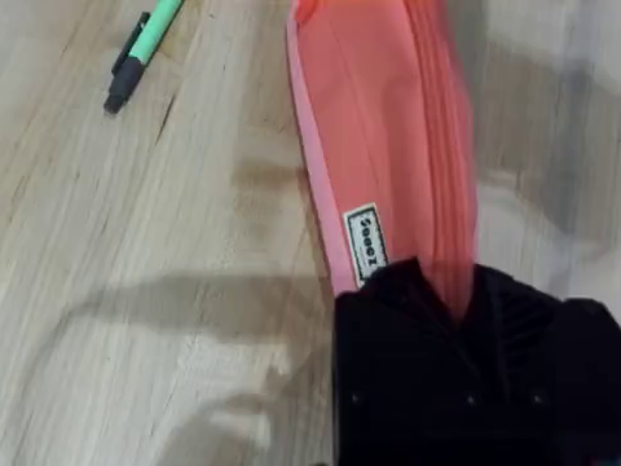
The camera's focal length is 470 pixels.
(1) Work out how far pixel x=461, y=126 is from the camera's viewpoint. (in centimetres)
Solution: 17.9 cm
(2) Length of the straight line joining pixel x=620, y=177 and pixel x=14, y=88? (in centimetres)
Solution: 36.2 cm
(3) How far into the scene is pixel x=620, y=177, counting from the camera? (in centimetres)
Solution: 29.0 cm
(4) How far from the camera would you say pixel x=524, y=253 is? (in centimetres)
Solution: 27.3 cm
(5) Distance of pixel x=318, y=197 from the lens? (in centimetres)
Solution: 22.0 cm
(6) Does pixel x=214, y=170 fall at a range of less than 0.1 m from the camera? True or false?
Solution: false
